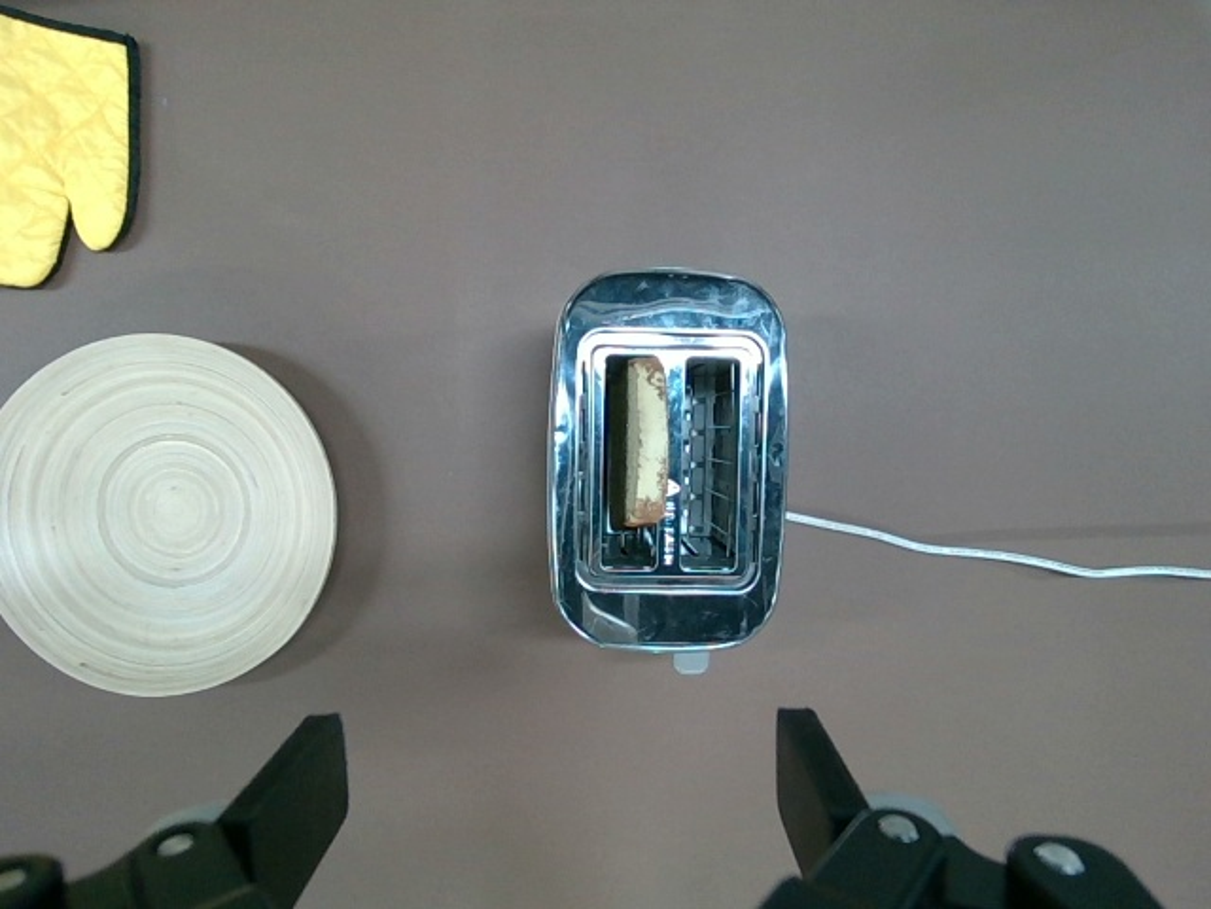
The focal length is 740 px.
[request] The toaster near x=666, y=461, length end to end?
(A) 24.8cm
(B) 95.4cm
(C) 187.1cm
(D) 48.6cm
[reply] A
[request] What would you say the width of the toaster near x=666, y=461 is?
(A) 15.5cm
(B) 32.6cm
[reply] A
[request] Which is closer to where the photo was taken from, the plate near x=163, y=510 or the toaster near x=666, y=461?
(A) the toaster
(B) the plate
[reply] A
